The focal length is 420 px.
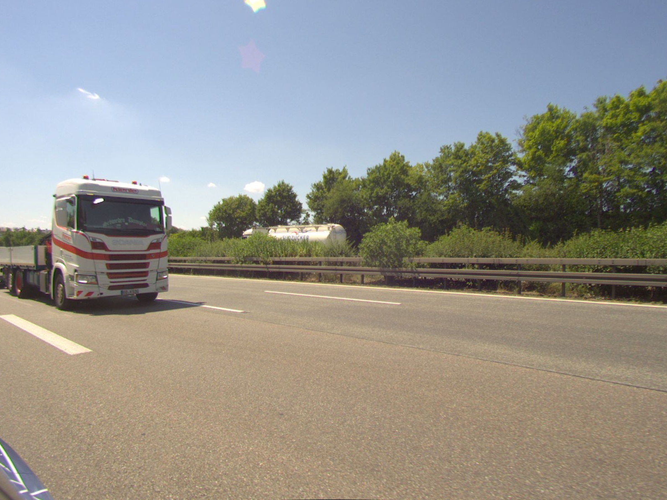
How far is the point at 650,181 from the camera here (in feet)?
98.8

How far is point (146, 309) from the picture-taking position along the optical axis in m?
11.2

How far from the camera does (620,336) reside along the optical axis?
22.4 ft

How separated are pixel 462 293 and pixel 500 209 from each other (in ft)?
88.3

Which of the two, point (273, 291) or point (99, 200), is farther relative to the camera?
point (273, 291)

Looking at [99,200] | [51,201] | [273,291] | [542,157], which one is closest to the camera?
[51,201]

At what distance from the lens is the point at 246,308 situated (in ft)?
36.6

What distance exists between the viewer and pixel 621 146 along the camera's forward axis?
33305 mm

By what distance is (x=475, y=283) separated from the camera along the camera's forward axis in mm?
15531

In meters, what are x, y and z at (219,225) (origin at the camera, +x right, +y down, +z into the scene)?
(-18.30, -3.80, 66.67)

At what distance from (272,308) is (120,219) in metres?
7.09

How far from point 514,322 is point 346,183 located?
43.7m

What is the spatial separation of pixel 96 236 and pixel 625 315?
14.1 meters

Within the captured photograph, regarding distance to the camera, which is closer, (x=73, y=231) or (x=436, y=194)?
(x=73, y=231)

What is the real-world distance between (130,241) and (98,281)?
1544 millimetres

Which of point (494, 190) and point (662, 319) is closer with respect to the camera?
point (662, 319)

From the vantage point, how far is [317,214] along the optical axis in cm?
5399

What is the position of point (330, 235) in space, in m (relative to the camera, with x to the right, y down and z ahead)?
(-0.24, -1.21, 35.23)

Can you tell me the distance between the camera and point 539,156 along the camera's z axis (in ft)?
120

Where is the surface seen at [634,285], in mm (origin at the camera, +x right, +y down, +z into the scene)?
(8133, 933, 11215)

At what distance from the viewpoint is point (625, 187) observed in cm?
3219

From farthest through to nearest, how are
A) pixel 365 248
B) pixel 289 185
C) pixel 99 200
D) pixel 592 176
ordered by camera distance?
1. pixel 289 185
2. pixel 592 176
3. pixel 365 248
4. pixel 99 200

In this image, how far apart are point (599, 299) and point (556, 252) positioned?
2.93 meters
